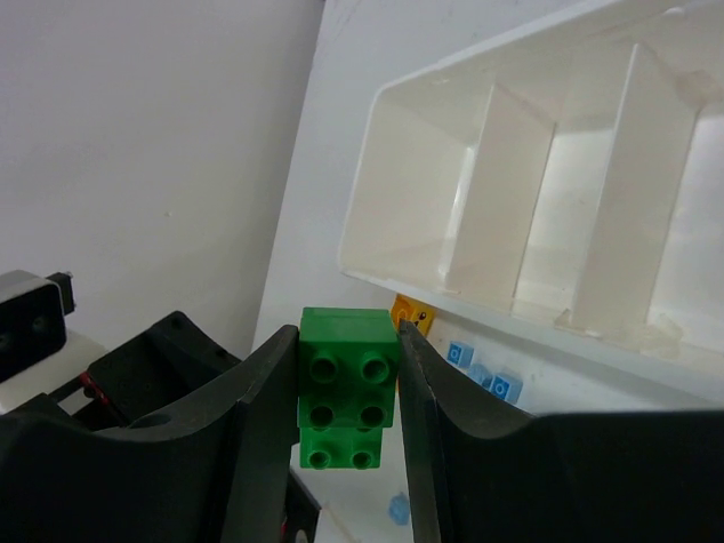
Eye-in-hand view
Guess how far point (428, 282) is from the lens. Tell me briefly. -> The range from the camera to point (428, 282) is 0.371 m.
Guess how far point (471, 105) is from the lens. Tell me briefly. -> The range from the camera to point (471, 105) is 0.305 m.
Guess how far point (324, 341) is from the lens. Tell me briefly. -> The range from the camera to point (324, 341) is 0.136 m.
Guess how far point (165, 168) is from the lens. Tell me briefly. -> The range from the camera to point (165, 168) is 0.737 m.
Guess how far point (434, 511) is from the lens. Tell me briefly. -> The range from the camera to point (434, 511) is 0.070 m.
